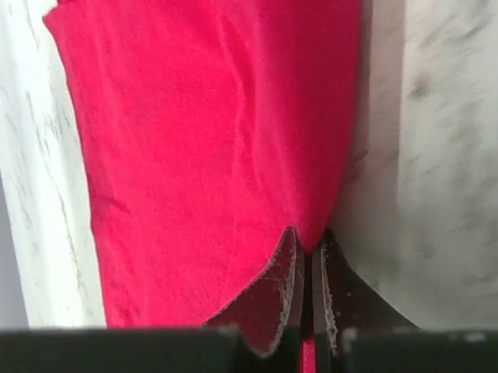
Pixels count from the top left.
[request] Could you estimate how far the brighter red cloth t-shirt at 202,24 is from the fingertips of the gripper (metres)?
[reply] Around 0.086 metres, I'd say.
